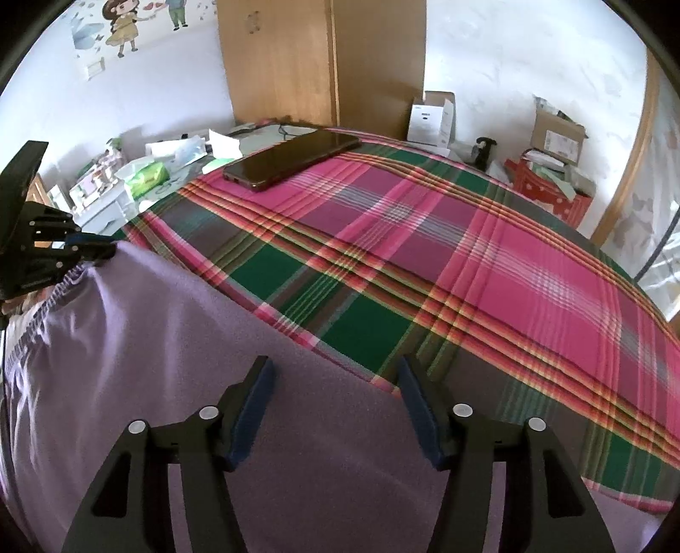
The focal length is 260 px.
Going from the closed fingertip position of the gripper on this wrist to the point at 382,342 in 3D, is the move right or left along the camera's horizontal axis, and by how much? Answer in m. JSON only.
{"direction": "right", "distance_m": 0.021}

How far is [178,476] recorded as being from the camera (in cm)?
8.2

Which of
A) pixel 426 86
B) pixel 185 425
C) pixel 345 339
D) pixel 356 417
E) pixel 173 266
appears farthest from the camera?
pixel 426 86

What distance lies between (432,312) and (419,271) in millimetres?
32

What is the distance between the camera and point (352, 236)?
0.184m

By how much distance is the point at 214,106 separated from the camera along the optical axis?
1044 millimetres

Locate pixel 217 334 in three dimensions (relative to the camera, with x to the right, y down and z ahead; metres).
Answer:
(-0.068, 0.023, 0.134)

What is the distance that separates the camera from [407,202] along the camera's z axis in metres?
0.211

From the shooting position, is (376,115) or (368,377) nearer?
(368,377)

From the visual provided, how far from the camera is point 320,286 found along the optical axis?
0.157 metres

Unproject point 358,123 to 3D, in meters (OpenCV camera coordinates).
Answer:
(0.069, -0.612, 0.807)

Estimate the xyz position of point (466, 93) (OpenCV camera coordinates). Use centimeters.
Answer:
(54.2, -84.4, 77.7)

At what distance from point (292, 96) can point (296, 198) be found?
2.835 feet

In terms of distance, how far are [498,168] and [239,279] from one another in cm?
109.9

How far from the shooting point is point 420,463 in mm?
93

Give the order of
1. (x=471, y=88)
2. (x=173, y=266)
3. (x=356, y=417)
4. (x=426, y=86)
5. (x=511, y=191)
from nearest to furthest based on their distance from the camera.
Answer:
(x=356, y=417)
(x=173, y=266)
(x=511, y=191)
(x=471, y=88)
(x=426, y=86)

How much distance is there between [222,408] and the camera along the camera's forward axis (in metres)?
0.076

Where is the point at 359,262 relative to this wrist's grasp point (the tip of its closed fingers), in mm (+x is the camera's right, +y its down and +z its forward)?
(12, -56, 39)

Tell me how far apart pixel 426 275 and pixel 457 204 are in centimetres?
9.9

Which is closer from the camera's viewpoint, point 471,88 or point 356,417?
point 356,417

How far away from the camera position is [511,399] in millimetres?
108

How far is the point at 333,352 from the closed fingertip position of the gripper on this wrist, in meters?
0.007

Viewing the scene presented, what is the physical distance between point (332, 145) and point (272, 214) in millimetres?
143

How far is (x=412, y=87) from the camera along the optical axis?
2.806ft

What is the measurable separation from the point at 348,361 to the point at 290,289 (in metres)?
0.058

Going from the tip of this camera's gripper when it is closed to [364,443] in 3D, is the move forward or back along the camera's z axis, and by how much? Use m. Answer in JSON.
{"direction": "back", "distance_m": 0.029}

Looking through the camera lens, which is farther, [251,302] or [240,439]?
[251,302]
